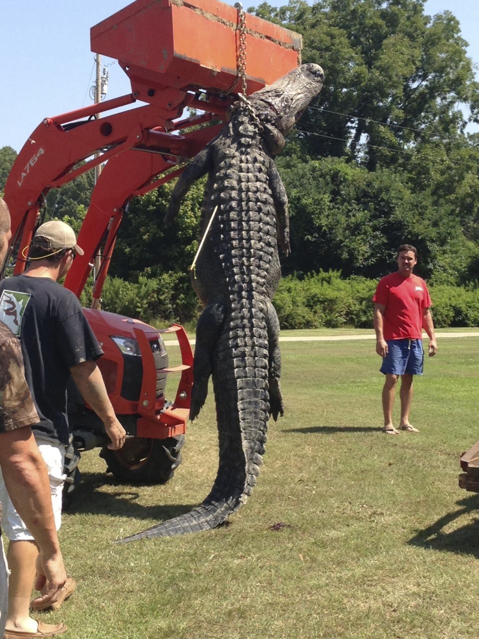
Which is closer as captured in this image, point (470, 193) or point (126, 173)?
point (126, 173)

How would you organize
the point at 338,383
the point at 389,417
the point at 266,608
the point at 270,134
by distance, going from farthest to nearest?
the point at 338,383 → the point at 389,417 → the point at 270,134 → the point at 266,608

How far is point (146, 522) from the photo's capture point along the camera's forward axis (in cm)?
529

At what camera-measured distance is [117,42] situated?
236 inches

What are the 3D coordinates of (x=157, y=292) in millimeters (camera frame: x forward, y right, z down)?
(28188, -3184, -1035)

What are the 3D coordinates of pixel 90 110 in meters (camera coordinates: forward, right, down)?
(6.35, -1.31, -1.83)

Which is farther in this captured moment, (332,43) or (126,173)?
(332,43)

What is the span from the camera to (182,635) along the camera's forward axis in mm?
3473

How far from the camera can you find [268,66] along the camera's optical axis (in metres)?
6.56

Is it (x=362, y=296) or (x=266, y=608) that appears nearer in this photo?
(x=266, y=608)

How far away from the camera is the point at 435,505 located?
17.8ft

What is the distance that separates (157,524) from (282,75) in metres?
4.12

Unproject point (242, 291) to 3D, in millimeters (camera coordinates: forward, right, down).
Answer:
(5508, 25, -210)

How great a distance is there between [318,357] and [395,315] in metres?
8.86

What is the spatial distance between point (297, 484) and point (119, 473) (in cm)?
158

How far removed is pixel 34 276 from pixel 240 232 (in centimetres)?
217

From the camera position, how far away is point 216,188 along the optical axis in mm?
5746

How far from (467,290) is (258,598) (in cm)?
3279

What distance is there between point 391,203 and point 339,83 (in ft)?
33.9

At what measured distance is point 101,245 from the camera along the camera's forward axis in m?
7.12

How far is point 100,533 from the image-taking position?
5.00 m

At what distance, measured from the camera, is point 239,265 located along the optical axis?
555 cm

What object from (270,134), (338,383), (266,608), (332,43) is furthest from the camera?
(332,43)
